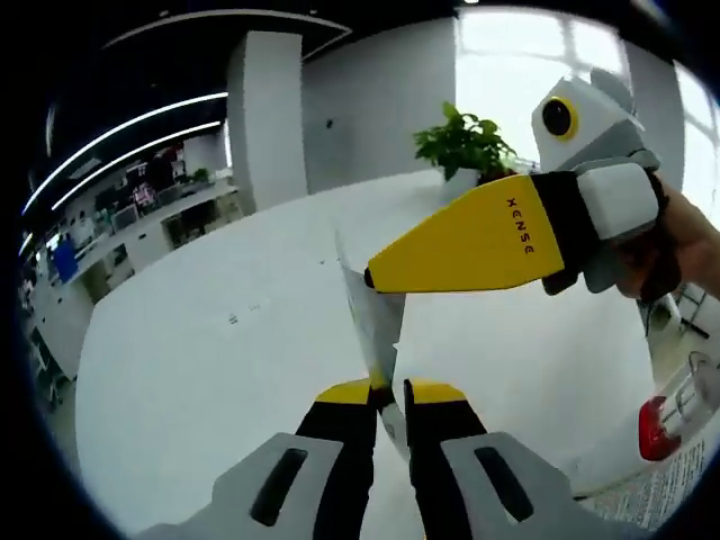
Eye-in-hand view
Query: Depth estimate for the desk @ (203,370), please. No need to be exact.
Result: 23 centimeters.
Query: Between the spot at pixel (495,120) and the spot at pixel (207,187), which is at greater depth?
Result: The spot at pixel (207,187).
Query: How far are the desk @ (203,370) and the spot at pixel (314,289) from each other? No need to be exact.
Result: 22 centimeters.
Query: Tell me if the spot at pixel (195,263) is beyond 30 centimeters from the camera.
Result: Yes.
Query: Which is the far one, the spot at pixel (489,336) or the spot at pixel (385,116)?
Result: The spot at pixel (385,116).
